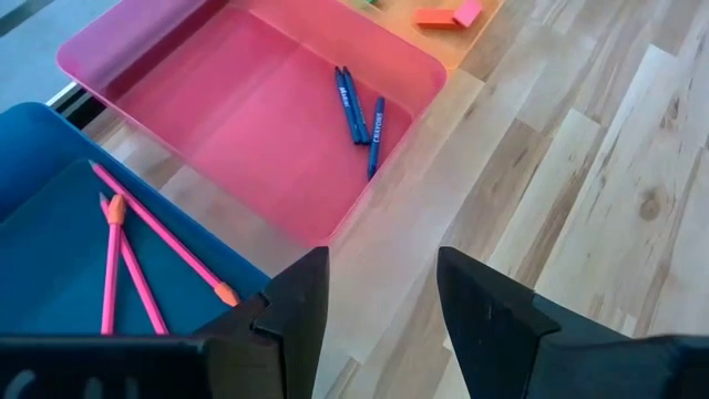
I'm trying to aim at the pink bin at (213, 68) — tell me the sideways and up/down shift.
Left by 6.0 inches, then up by 2.4 inches.
Check whether the pink pencil at (126, 251) lies right of the TCP.
Nope.
What's the distance from my viewpoint to the pink bin at (213, 68)?
13.7 inches.
How big a vertical shift, in the gripper frame, aims the gripper at the blue crayon at (378, 128)?
Up by 0.3 inches.
